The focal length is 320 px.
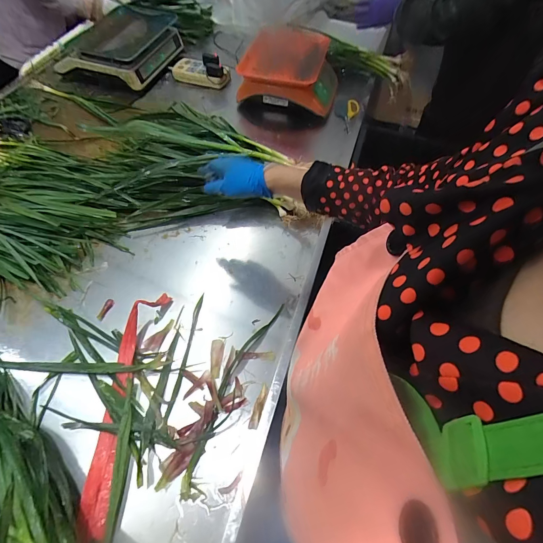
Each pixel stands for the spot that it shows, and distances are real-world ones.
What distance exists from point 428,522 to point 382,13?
4.367 ft

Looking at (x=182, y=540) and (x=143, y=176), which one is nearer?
(x=182, y=540)

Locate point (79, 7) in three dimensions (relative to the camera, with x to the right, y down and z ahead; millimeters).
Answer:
(-652, -893, 1080)

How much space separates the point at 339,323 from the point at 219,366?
33.0 centimetres

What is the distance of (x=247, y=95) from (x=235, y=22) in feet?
2.095

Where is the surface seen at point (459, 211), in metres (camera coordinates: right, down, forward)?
(0.113, -0.036, 0.191)

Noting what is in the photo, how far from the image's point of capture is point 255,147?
30.72 inches

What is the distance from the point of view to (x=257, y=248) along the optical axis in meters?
0.746

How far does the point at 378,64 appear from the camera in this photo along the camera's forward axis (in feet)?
3.817

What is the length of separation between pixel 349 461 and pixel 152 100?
3.608 feet

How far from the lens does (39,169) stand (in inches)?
29.67

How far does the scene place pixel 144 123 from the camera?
30.06 inches

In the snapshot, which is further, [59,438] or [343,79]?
[343,79]

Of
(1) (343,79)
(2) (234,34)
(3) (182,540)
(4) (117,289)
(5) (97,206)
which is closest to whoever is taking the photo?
(3) (182,540)

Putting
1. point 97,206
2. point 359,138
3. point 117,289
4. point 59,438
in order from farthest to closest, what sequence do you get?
point 359,138 → point 97,206 → point 117,289 → point 59,438

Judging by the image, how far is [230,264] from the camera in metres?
0.707

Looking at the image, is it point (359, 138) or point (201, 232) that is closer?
point (201, 232)

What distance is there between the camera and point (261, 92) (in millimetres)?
966

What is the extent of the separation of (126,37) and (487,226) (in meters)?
1.259

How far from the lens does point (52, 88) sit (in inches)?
40.14

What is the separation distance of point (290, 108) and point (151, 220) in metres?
0.587

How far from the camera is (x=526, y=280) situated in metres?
0.171

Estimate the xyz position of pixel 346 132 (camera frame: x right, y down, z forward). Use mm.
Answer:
(234, -434, 996)
